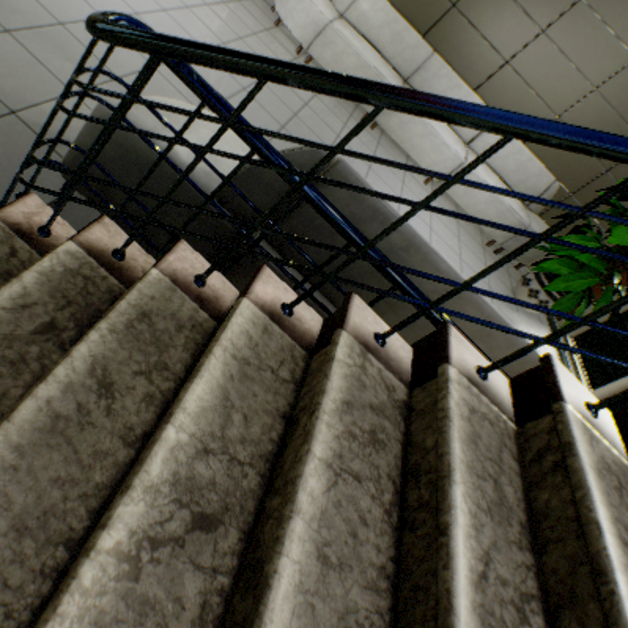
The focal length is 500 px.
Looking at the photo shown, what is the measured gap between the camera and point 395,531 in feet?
4.46

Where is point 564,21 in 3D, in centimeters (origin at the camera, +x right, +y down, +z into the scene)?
(302, -360, 615)

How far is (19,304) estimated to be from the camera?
1.45 m

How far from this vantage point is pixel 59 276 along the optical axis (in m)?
1.60

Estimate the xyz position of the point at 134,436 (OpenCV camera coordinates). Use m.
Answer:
(-0.48, 0.32, 1.34)

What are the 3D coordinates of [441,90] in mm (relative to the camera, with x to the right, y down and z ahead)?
(1667, -2999, 6628)

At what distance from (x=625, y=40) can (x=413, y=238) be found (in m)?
6.14

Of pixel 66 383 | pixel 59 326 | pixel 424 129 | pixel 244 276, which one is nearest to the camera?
pixel 66 383

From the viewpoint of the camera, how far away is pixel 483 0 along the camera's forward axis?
6.15 metres

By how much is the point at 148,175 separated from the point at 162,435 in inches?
45.9

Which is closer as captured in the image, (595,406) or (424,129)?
(595,406)

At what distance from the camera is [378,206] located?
1.94 metres

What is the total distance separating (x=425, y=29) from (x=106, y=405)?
22.3ft

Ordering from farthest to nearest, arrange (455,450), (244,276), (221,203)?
(244,276)
(221,203)
(455,450)

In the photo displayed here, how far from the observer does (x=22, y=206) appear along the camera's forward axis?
183 cm

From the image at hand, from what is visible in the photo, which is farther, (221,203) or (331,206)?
(221,203)

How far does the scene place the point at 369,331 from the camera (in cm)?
179

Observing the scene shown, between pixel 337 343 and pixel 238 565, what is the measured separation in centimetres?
68

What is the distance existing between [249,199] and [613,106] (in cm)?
651

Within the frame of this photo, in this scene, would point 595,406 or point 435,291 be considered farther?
point 435,291

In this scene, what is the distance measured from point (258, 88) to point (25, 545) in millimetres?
1255

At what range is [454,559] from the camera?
1.17m

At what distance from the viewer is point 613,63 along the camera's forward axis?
20.8 ft
